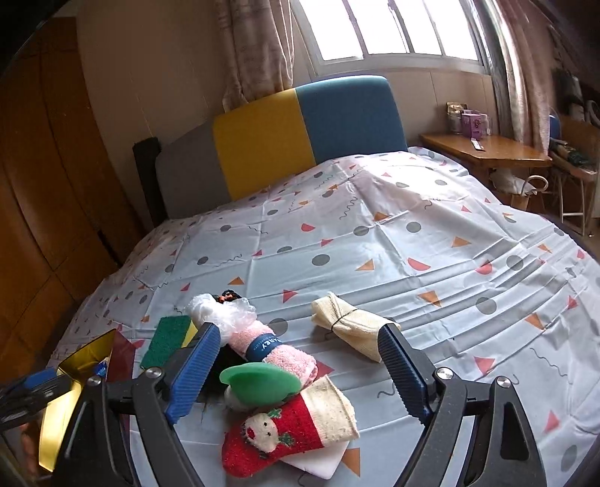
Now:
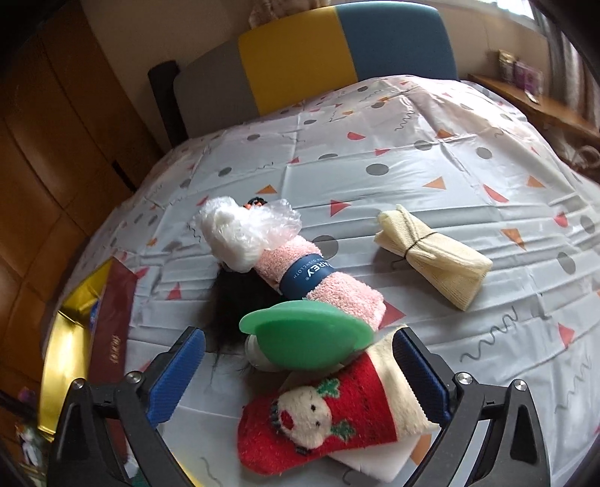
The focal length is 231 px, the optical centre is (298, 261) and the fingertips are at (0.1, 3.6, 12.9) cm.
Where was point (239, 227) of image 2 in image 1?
[216, 318]
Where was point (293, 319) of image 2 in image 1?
[254, 372]
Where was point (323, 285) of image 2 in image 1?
[272, 354]
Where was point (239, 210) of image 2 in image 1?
[215, 305]
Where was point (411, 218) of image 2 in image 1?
[337, 301]
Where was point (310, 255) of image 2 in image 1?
[264, 334]
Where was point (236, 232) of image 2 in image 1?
[214, 321]
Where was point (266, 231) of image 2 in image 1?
[234, 320]
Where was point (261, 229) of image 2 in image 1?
[230, 319]
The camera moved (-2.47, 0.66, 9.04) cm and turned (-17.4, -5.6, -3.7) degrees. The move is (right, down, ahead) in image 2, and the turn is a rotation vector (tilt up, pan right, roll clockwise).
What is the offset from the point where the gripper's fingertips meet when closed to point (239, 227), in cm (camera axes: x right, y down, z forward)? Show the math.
In image 1: (216, 318)
Lens distortion: too large to triangulate
Depth by eye ~ 16.3 cm
Right of the camera ~ -4.3 cm
Down from the camera ~ -2.5 cm
From the fingertips = (right, down, depth) - fingertips = (-4.3, -2.5, 16.3) - (0.1, 3.6, 12.9) = (-4.4, -6.1, 3.4) cm
Between the fingers? no
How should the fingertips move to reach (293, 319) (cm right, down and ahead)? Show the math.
In image 1: (254, 372)
Lens distortion: too large to triangulate
Depth by eye ~ 10.8 cm
Right of the camera = (x - centre x) * depth / focal length = (293 - 298) * 10.8 / 231 = -0.2 cm
Down from the camera = (y - centre y) * depth / focal length = (319 - 261) * 10.8 / 231 = 2.7 cm
From the fingertips = (right, down, depth) - fingertips = (-0.2, 2.7, 10.8) - (0.1, 3.6, 12.9) = (-0.3, -0.9, -2.1) cm
Between the fingers? maybe
